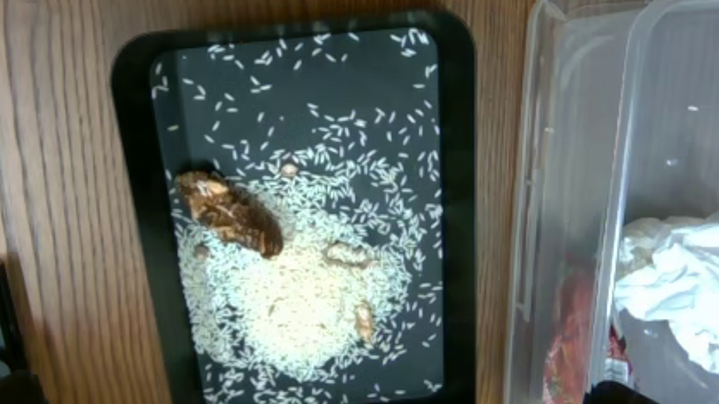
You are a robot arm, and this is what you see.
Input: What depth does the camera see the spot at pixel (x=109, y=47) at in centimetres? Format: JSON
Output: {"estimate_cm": 30.4}
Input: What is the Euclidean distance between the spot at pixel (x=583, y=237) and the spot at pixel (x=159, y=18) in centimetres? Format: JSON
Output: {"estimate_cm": 26.4}
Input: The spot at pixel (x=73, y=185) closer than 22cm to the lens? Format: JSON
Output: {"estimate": false}
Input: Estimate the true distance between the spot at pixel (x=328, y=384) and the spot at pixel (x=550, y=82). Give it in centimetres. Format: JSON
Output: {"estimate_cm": 24.1}
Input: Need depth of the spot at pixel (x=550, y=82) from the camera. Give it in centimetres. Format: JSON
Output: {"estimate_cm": 33.7}
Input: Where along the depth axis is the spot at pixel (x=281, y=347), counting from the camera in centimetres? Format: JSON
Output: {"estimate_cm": 37.0}
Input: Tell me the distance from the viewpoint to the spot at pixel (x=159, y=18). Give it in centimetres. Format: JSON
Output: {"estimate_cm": 30.3}
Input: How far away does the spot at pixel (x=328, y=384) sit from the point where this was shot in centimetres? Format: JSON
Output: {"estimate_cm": 38.3}
